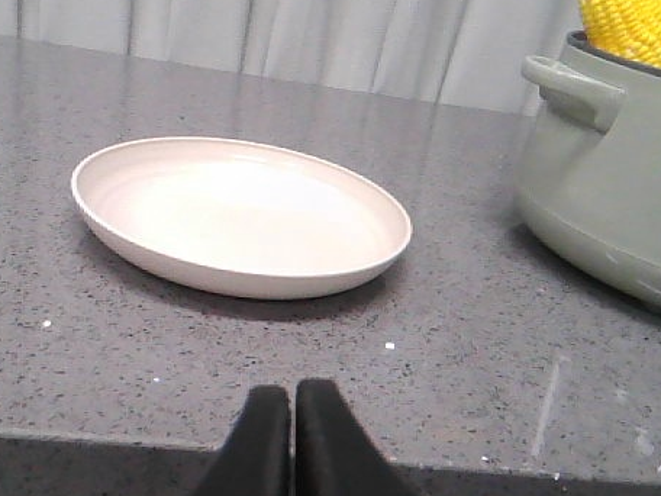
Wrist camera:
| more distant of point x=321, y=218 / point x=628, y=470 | point x=321, y=218 |
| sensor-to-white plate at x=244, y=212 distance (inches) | 17.5 |
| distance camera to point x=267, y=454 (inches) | 3.6 |
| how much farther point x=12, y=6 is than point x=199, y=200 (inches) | 13.2 |
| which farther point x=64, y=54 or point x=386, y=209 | point x=64, y=54 |
